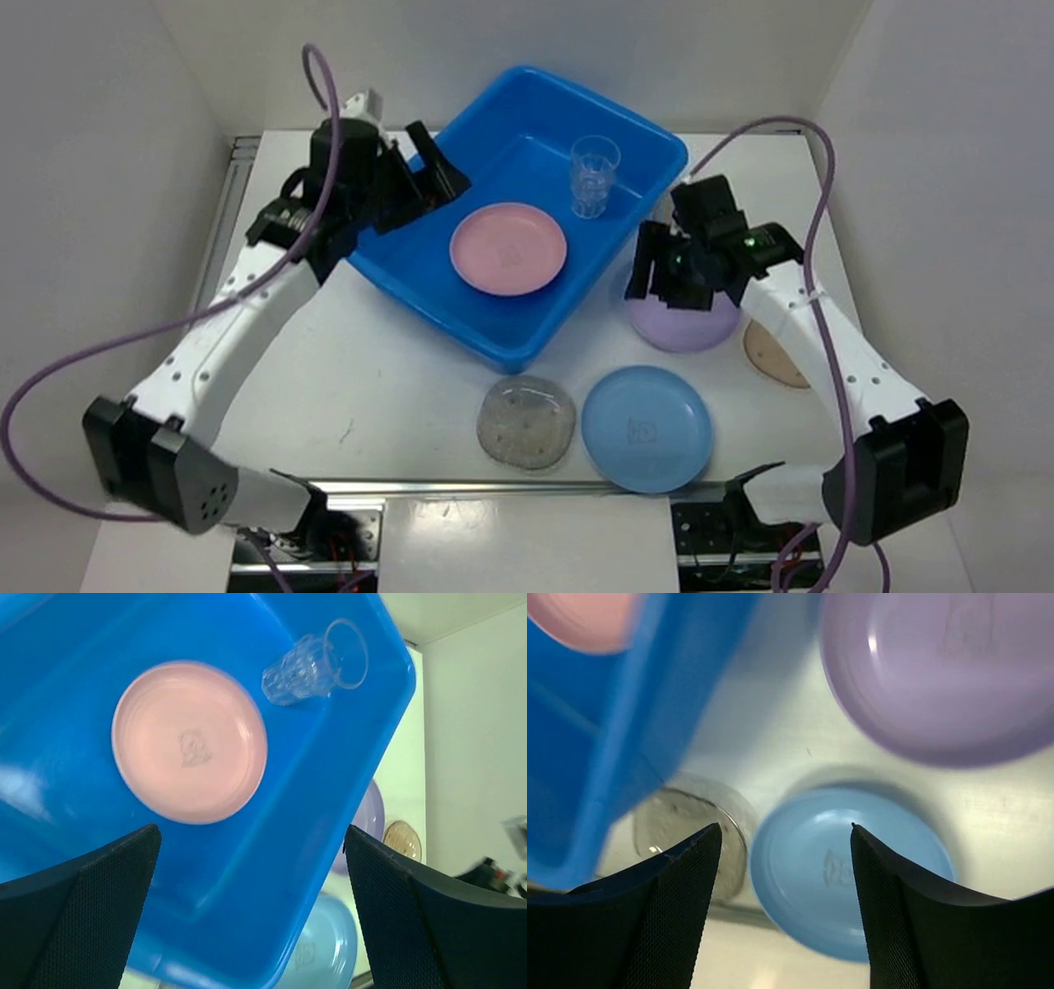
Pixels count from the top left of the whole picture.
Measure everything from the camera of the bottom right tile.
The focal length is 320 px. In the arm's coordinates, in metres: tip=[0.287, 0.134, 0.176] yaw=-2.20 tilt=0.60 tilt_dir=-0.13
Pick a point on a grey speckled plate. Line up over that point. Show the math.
Grey speckled plate: pixel (688, 824)
Spot straight below the gripper: (846, 753)
Offset right in the picture ~ -0.179 m
Offset up in the picture ~ -0.097 m
Picture right, in the arm's axes = (cos(yaw), sin(yaw)) = (cos(-2.20), sin(-2.20)) = (-0.589, -0.808)
Picture up, in the arm's axes = (-sin(yaw), cos(yaw)) = (0.808, -0.589)
Move = offset right * picture right + offset up * picture up = -0.179 * (-0.589, -0.808) + (-0.097) * (0.808, -0.589) = (0.027, 0.202) m
Goal = tip + move = (0.287, 0.134) + (0.027, 0.202) = (0.314, 0.336) m
Length of the move = sqrt(0.027**2 + 0.202**2) = 0.204 m
Lined up already (within 0.02 m)? 0.204 >= 0.02, so no
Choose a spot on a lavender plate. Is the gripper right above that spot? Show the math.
Lavender plate: pixel (947, 675)
Spot straight below the gripper: (846, 753)
Offset right in the picture ~ 0.073 m
Offset up in the picture ~ 0.066 m
Picture right, in the arm's axes = (cos(yaw), sin(yaw)) = (cos(-2.20), sin(-2.20)) = (-0.589, -0.808)
Picture up, in the arm's axes = (-sin(yaw), cos(yaw)) = (0.808, -0.589)
Move = offset right * picture right + offset up * picture up = 0.073 * (-0.589, -0.808) + 0.066 * (0.808, -0.589) = (0.010, -0.098) m
Goal = tip + move = (0.287, 0.134) + (0.010, -0.098) = (0.297, 0.036) m
Length of the move = sqrt(0.010**2 + (-0.098)**2) = 0.099 m
Lined up (within 0.02 m)? 0.099 >= 0.02, so no
